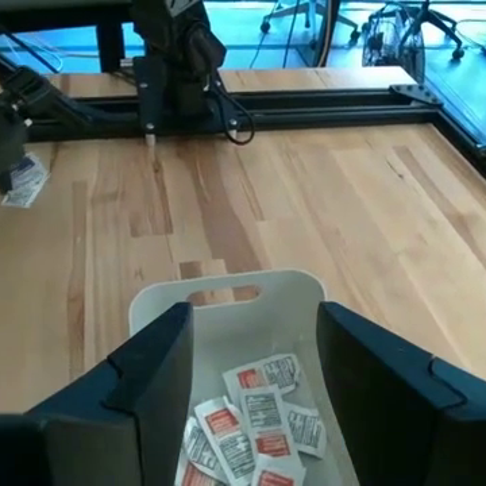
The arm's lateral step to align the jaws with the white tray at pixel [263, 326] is one inch right.
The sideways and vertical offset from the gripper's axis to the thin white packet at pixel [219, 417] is zero inches left and seven inches down.
